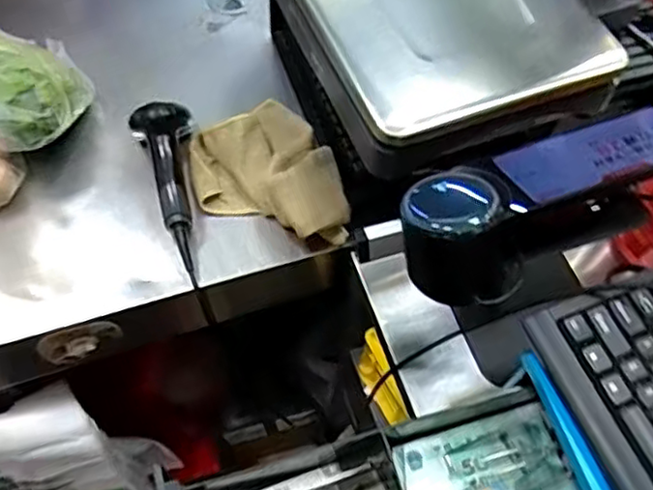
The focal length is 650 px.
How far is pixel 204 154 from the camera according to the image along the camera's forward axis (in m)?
0.725

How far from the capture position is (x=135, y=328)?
678mm

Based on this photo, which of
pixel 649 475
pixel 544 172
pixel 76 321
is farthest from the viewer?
pixel 76 321

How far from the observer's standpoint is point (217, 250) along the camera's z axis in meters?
0.670

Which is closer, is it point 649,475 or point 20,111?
point 649,475

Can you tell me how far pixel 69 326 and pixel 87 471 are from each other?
289 mm

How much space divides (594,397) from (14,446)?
62.2 cm

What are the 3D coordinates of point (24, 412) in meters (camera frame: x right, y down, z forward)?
(-0.343, 0.190, 0.755)

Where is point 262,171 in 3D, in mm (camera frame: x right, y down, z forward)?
(-67, -78, 692)

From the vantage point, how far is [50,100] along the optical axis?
0.668 meters

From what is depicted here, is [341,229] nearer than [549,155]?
No

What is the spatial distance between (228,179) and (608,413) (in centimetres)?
44.0

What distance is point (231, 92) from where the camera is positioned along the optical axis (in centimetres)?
91.6

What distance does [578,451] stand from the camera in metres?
0.446

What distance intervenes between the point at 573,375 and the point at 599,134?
0.196 m

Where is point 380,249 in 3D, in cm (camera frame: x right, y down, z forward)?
(5.1, 0.5, 61.7)

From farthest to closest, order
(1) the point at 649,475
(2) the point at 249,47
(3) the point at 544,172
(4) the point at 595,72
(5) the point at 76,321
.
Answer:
(2) the point at 249,47 → (5) the point at 76,321 → (4) the point at 595,72 → (3) the point at 544,172 → (1) the point at 649,475

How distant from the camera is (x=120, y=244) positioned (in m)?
0.689

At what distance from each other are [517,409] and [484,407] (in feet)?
0.086

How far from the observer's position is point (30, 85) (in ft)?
2.170

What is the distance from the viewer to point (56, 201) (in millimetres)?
734

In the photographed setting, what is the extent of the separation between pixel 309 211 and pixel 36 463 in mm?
457
